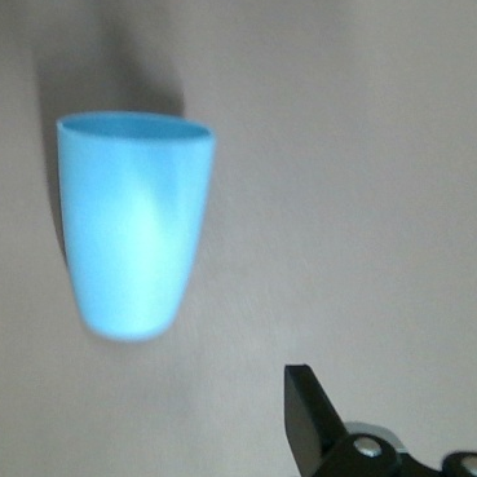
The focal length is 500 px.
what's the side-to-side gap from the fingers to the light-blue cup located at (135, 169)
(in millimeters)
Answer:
5 to the left
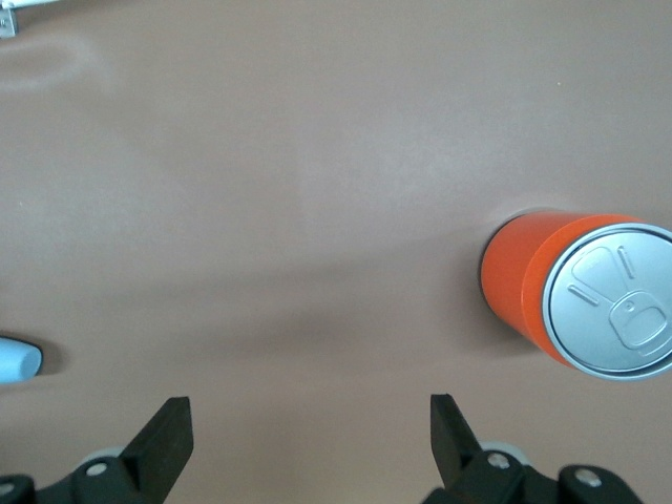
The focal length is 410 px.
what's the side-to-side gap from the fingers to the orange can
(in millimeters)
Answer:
268 to the right
